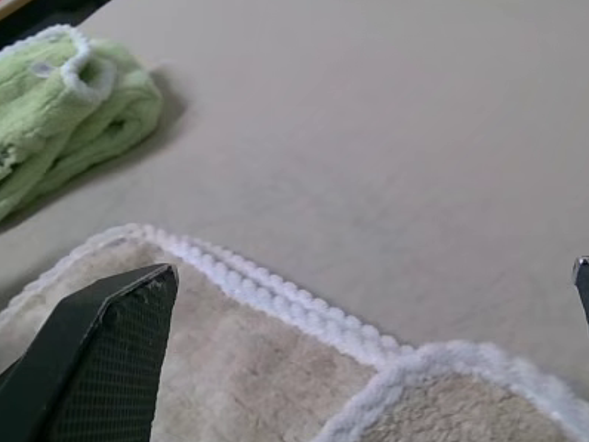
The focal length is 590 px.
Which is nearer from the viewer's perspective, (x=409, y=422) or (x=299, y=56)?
(x=409, y=422)

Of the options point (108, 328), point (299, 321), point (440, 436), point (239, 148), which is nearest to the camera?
point (108, 328)

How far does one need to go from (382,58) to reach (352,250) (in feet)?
0.58

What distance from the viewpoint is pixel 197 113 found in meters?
0.43

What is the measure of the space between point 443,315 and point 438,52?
0.20 m

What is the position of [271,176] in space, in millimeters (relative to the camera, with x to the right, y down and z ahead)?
(-12, -25, 330)

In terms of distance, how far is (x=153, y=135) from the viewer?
435mm

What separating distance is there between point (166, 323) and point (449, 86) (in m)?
0.27

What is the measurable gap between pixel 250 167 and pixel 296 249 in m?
0.09

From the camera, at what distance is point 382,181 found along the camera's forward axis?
0.935 feet

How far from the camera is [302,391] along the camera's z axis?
0.20 meters

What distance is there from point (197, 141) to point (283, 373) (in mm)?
226

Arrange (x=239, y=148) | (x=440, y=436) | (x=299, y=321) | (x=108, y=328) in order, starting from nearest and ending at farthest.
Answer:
(x=108, y=328) < (x=440, y=436) < (x=299, y=321) < (x=239, y=148)

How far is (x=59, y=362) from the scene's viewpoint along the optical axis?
6.5cm

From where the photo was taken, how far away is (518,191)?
24.4 centimetres

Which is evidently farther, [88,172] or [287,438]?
[88,172]

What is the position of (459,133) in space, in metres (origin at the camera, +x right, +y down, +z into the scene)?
(0.083, -0.044, 0.289)

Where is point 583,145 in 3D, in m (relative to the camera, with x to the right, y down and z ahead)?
(0.126, -0.033, 0.248)

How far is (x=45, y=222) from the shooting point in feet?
1.31

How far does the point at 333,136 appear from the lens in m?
0.33

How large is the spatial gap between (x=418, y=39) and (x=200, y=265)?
21.3 centimetres

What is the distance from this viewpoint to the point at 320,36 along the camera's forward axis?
1.462ft

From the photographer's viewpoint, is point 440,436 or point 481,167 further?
point 481,167
